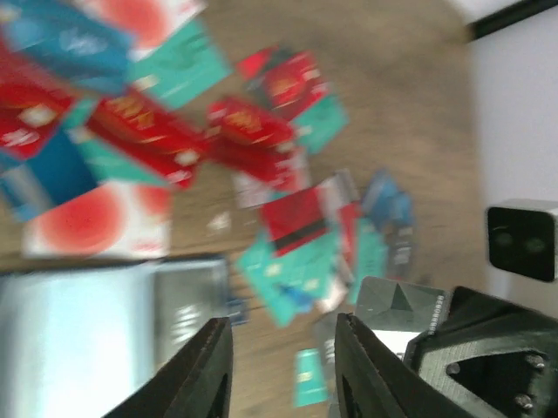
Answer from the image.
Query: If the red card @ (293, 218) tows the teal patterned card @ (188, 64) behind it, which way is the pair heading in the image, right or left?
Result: Right
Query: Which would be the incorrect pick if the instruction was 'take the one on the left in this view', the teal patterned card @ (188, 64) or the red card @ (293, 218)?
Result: The red card
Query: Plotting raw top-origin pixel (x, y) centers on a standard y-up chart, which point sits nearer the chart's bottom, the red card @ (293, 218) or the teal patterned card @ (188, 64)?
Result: The teal patterned card
